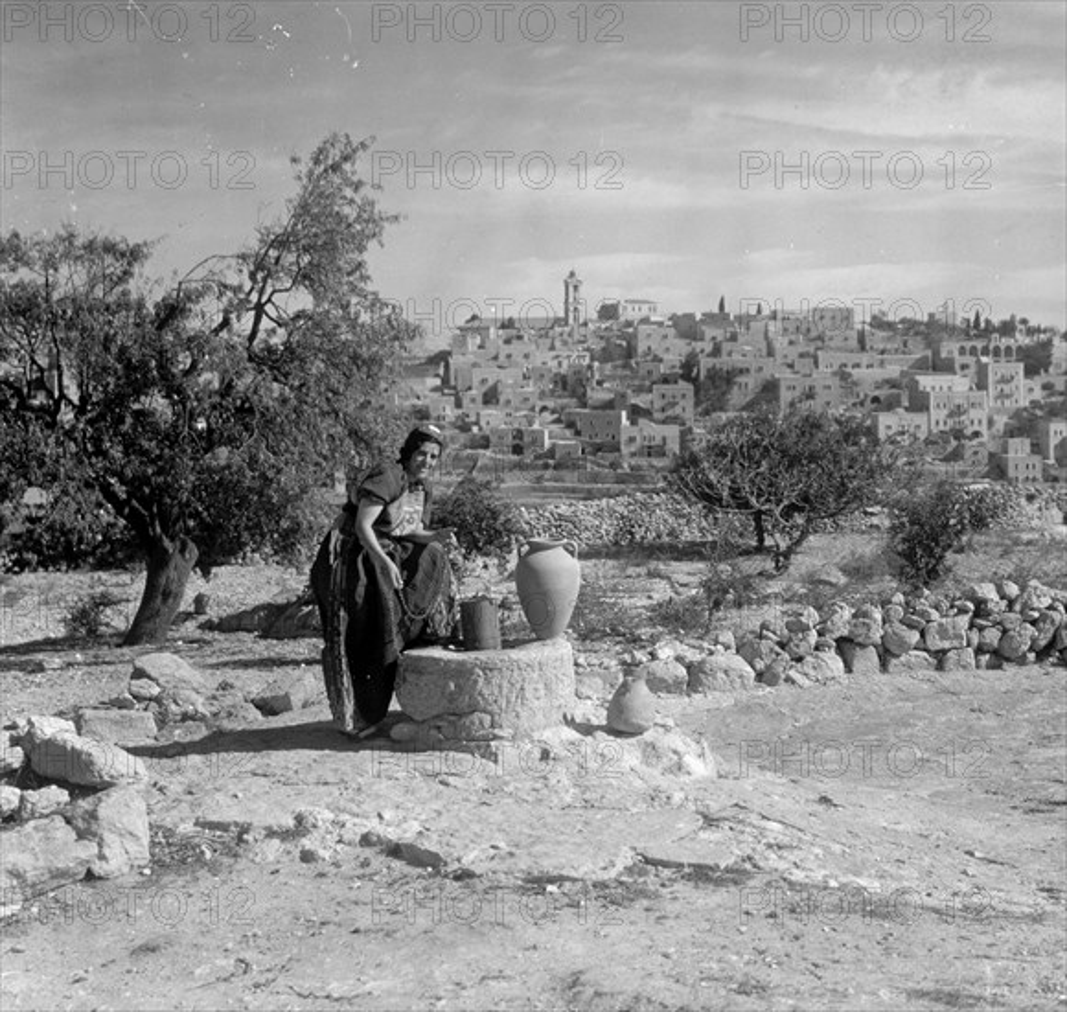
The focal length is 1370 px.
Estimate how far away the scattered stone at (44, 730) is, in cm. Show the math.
Edge pixels: (12, 736), (73, 721)
Physical size ≈ 35.9 cm
Apparent size = √((73 - 12)² + (736 - 721)²) = 63 px
Distance = focal length · physical size / apparent size = 1370 · 35.9 / 63 = 780.7 cm
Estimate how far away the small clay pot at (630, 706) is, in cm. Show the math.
Edge pixels: (630, 675), (630, 737)
Physical size ≈ 38.1 cm
Apparent size = 737 - 675 = 62 px
Distance = focal length · physical size / apparent size = 1370 · 38.1 / 62 = 841.9 cm
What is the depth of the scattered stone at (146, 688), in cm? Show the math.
Edge pixels: (127, 690), (162, 690)
Physical size ≈ 26.4 cm
Apparent size = 162 - 127 = 35 px
Distance = focal length · physical size / apparent size = 1370 · 26.4 / 35 = 1033.4 cm
